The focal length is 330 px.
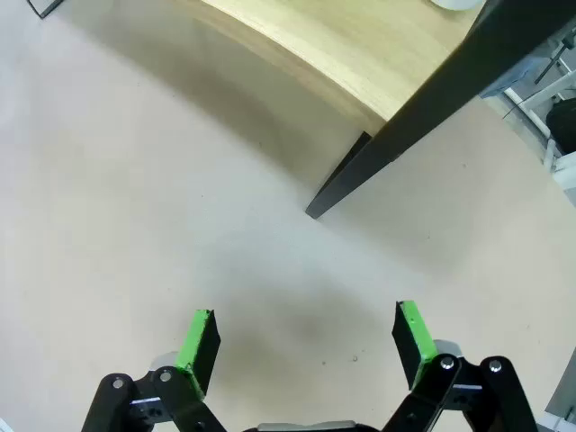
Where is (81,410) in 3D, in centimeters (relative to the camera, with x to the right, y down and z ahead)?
(-18.5, 16.8, 21.2)

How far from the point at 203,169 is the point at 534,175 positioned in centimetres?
35.6

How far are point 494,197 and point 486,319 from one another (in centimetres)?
12.2

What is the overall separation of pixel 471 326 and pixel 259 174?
0.24 m

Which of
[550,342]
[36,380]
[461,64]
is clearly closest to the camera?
[461,64]

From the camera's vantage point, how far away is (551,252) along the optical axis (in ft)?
0.94

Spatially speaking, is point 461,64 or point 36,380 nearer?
point 461,64

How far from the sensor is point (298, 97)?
271 millimetres

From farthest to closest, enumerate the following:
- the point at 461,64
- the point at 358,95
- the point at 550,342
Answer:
the point at 550,342 → the point at 358,95 → the point at 461,64

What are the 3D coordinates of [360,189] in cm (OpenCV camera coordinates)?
(6.0, -2.8, 26.6)

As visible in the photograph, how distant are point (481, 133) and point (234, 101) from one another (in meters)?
0.25

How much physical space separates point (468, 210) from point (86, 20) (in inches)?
17.72

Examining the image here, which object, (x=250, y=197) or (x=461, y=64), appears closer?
(x=461, y=64)

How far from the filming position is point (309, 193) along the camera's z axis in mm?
261

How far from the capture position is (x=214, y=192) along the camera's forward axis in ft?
0.83

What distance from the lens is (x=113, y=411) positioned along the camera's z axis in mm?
77

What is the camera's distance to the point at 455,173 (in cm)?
28.1

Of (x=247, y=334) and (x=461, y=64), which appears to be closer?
(x=461, y=64)

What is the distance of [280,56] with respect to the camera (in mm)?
109

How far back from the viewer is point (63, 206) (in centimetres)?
23.5

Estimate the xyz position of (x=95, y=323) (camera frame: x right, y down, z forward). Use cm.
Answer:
(-15.9, 8.3, 22.6)

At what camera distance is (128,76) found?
256 mm

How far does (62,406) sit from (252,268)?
22.5cm
